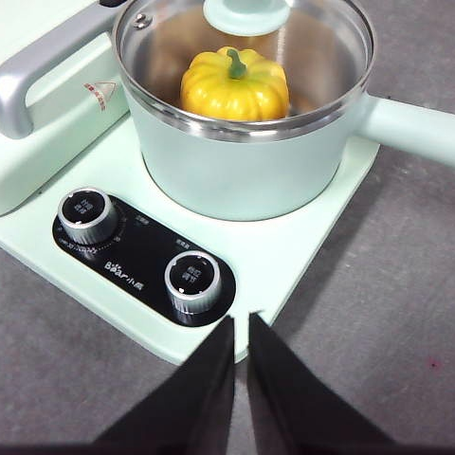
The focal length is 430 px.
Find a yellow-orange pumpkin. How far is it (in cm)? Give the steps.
Pixel: (234, 85)
Endpoints: (181, 83), (286, 83)
Size in the image = 286 − 181 = 105 px
Real size ≈ 7.4 cm
Distance = focal length × real size / size in the image = 430 × 7.4 / 105 = 30.3 cm
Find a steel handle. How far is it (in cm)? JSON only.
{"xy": [34, 76], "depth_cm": 27.1}
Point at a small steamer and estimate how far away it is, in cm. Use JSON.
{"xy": [251, 161], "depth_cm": 24.1}
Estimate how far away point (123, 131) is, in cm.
33.6
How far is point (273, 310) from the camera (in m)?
0.26
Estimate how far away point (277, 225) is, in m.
0.29
